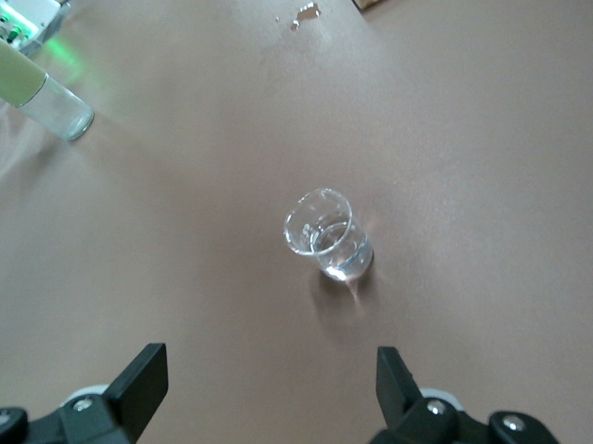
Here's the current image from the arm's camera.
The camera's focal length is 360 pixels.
**Describe the move, relative to the hand, that would put the fingertips at the cup at (x=324, y=231). Measure in mm. Roughly is fine. Count left and down and forward as positive.**
-31, -41, 112

